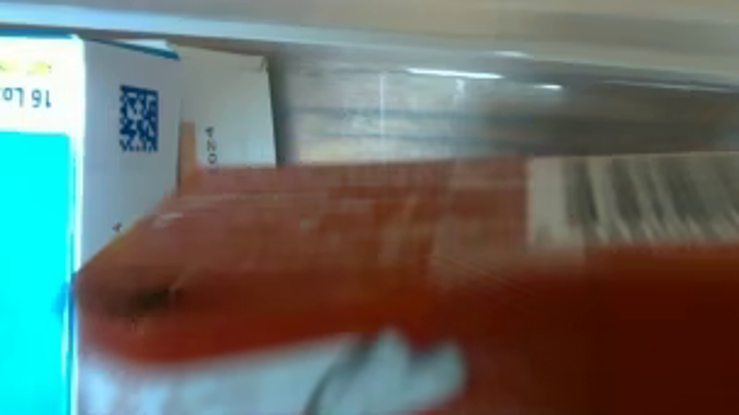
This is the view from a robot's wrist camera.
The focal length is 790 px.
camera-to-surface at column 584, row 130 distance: 0.153 m
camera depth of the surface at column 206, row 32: 0.177 m
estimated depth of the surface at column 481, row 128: 0.160 m
